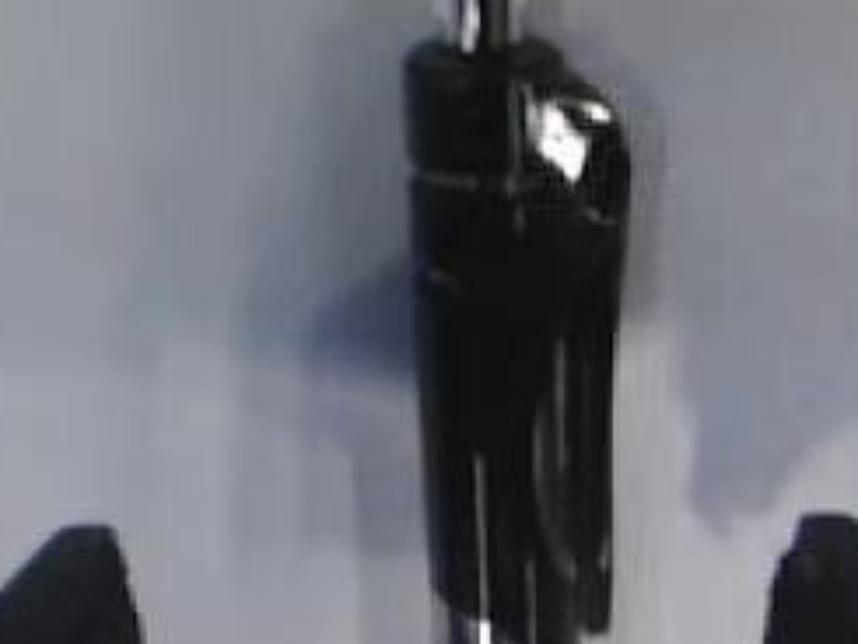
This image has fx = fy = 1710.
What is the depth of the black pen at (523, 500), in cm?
12.9
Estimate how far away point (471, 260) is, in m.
0.12
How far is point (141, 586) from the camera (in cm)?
13.9
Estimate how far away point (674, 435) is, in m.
0.13
